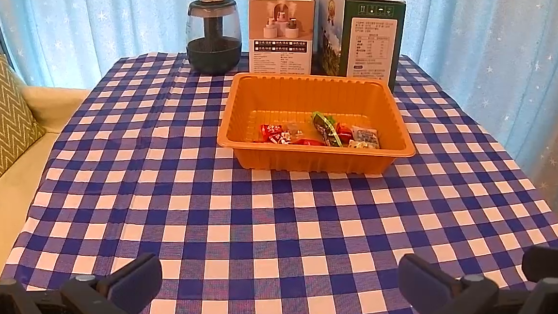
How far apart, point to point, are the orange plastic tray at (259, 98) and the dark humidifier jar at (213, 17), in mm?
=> It comes to 247 mm.
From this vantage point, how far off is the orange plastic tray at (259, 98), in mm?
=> I'd say 641 mm.
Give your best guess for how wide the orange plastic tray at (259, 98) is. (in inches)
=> Something like 10.7 in.
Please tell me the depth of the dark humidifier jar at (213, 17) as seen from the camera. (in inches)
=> About 28.8 in from the camera.
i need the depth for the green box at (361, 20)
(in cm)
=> I'd estimate 61.8 cm.
